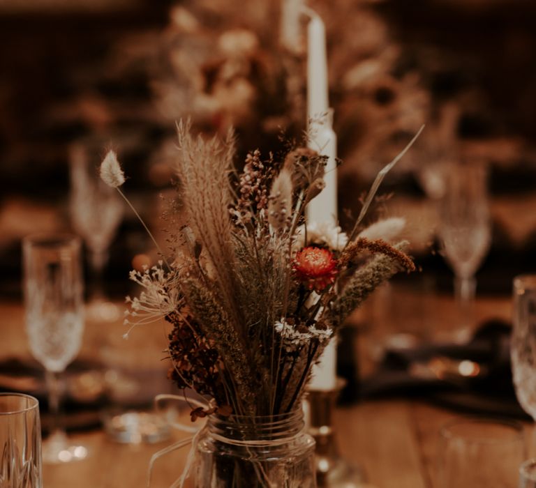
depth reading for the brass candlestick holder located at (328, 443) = 1290 mm
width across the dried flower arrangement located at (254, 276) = 195 mm
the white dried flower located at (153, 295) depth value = 1025 mm
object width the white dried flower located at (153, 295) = 51 mm
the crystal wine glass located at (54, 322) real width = 55 mm
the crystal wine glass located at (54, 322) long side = 219 mm
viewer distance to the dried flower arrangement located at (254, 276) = 1034 mm
